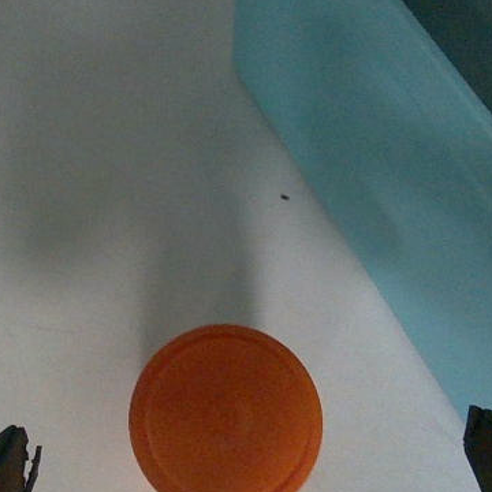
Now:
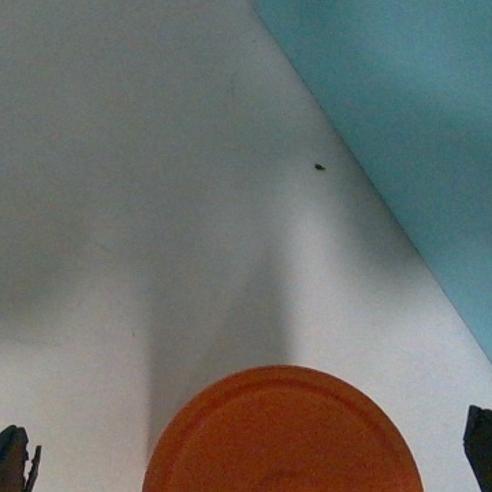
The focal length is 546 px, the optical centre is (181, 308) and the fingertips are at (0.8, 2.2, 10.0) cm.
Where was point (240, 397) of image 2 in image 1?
[200, 343]
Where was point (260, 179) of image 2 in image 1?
[238, 203]
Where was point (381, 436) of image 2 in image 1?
[294, 373]
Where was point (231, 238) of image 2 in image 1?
[213, 248]
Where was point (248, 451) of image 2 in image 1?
[203, 380]
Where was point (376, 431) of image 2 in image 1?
[291, 369]
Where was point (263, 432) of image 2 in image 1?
[214, 367]
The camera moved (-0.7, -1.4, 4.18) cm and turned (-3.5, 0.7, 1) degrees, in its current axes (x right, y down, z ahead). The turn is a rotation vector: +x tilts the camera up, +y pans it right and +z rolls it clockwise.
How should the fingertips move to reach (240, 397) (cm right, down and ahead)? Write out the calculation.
Same point in image 1: (200, 343)
Lens distortion: small
Corrected for the turn = (200, 343) rotated by (3.5, -0.7, -1) degrees = (194, 309)
Parallax in y = 309 - 397 = -88 px
Pixels from centre = 309 - 308 = 1 px
Depth = (focal length * move down - pixels from centre * move ahead) / parallax = (546 * (-1.4) - 1 * 4.18) / (-88) = (-764.4 - 4.18) / (-88) = -768.58 / (-88) = 8.7 cm
Right of the camera = (x - centre x) * depth / focal length = (240 - 181) * 8.7 / 546 = 0.9 cm
Down from the camera = (y - centre y) * depth / focal length = (397 - 308) * 8.7 / 546 = 1.4 cm
From the fingertips = (right, down, depth) - fingertips = (0.9, 1.4, 8.7) - (0.8, 2.2, 10.0) = (0.1, -0.8, -1.3) cm
Between the fingers? maybe
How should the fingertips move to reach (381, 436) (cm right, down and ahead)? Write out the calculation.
Same point in image 1: (294, 373)
Lens distortion: small
Corrected for the turn = (294, 373) rotated by (3.5, -0.7, -1) degrees = (287, 337)
Parallax in y = 337 - 436 = -99 px
Pixels from centre = 337 - 308 = 29 px
Depth = (focal length * move down - pixels from centre * move ahead) / parallax = (546 * (-1.4) - 29 * 4.18) / (-99) = (-764.4 - 121.22) / (-99) = -885.62 / (-99) = 8.9 cm
Right of the camera = (x - centre x) * depth / focal length = (381 - 181) * 8.9 / 546 = 3.3 cm
Down from the camera = (y - centre y) * depth / focal length = (436 - 308) * 8.9 / 546 = 2.1 cm
From the fingertips = (right, down, depth) - fingertips = (3.3, 2.1, 8.9) - (0.8, 2.2, 10.0) = (2.5, -0.1, -1.1) cm
Between the fingers? maybe
